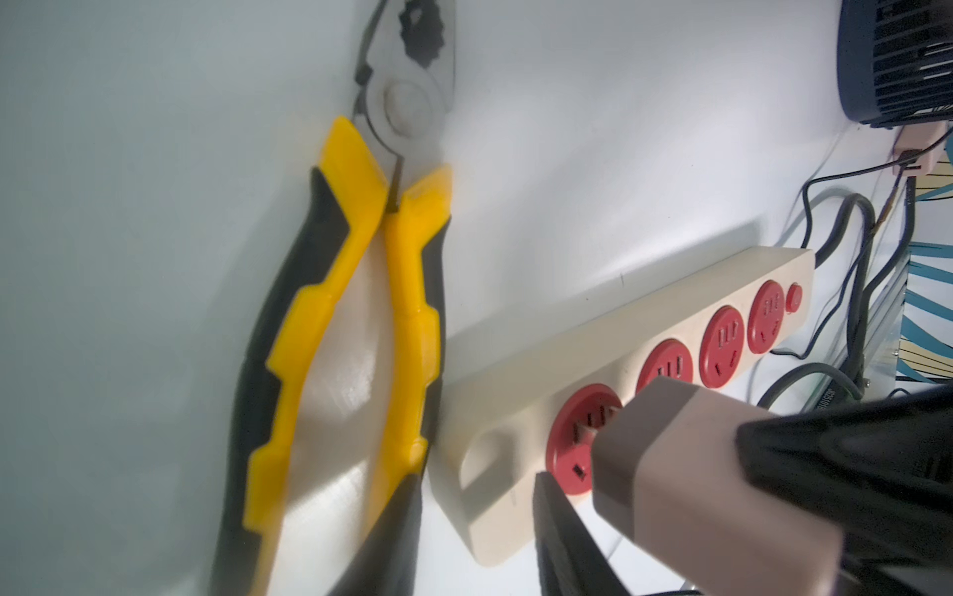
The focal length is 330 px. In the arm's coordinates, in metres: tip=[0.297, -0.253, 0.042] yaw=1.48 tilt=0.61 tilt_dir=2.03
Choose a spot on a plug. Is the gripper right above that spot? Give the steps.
Plug: pixel (696, 464)
Where the gripper would land: (476, 485)
Gap right in the image ≈ 0.035 m
Gap up in the image ≈ 0.017 m
Image right, in the arm's axes = (cos(yaw), sin(yaw)) = (cos(1.48), sin(1.48)) = (0.091, 0.996)
Image up, in the arm's axes = (-sin(yaw), cos(yaw)) = (-0.996, 0.091)
Move = gap right × image right + gap up × image up = 0.035 × (0.091, 0.996) + 0.017 × (-0.996, 0.091) = (-0.014, 0.036) m
Goal = tip + move = (0.297, -0.253) + (-0.014, 0.036) = (0.283, -0.217) m
Distance to move = √((-0.014)² + 0.036²) = 0.039 m
Lined up (within 0.02 m)? 0.039 ≥ 0.02, so no
